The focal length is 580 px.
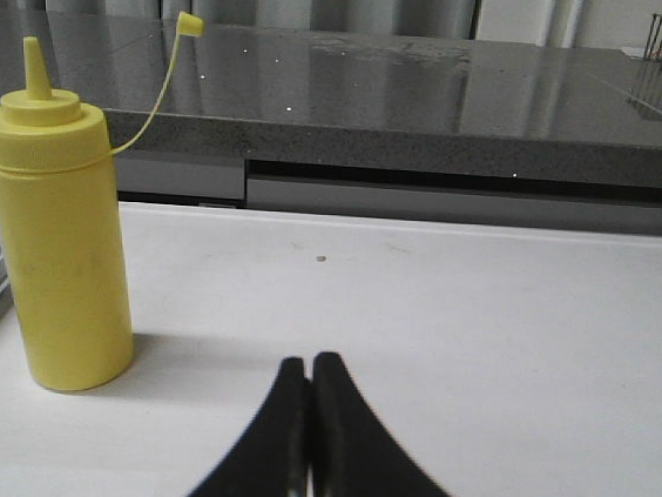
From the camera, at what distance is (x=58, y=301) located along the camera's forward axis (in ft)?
1.029

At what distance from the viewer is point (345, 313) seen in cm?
44.4

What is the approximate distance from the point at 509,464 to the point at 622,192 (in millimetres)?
381

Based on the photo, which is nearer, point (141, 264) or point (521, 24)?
point (141, 264)

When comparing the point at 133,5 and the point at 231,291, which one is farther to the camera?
the point at 133,5

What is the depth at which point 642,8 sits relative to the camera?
107.1cm

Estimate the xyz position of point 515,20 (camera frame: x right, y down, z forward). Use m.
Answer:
(0.340, -0.420, 1.083)

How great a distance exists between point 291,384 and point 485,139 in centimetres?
49.0

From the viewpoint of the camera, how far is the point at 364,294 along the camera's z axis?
1.539 feet

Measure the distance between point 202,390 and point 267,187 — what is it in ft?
0.920

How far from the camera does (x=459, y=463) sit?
32.4 cm

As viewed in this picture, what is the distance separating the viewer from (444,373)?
391 mm

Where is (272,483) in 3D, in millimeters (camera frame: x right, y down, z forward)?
(-7, 29, 71)

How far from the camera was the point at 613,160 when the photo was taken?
55.4cm

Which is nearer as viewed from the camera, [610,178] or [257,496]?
[257,496]

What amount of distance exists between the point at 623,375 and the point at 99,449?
0.336 metres

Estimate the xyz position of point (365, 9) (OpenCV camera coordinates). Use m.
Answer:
(0.066, -0.459, 1.117)

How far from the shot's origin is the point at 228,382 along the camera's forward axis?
366mm

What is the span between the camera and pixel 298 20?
1.107 meters

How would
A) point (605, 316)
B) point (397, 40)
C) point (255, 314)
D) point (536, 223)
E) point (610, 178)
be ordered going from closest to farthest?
point (255, 314) < point (605, 316) < point (610, 178) < point (536, 223) < point (397, 40)

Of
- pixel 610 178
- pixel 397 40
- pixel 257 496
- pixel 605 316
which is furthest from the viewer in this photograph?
pixel 397 40

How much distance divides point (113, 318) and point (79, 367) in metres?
0.034

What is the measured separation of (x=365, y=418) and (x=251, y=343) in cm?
32.3
